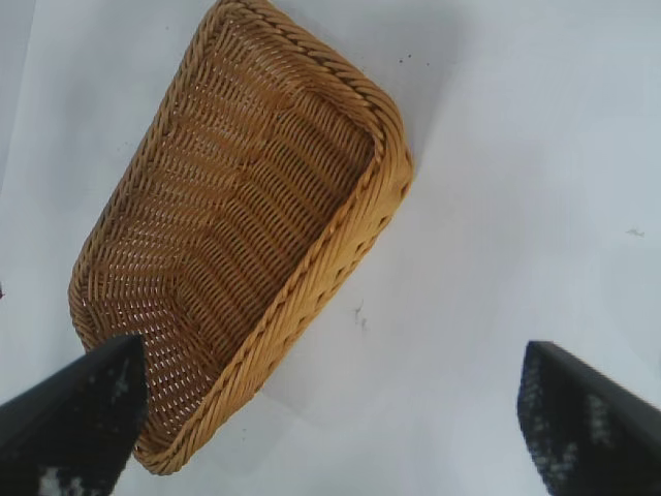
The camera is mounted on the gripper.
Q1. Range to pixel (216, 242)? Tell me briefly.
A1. I'd estimate 42.2 cm.

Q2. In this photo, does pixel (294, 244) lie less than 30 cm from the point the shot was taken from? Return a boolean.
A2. False

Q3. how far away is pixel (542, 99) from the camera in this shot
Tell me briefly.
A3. Around 30.0 cm.

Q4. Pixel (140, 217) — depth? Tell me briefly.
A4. Estimated at 39.4 cm.

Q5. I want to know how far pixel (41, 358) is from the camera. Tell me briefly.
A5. Around 55.6 cm.

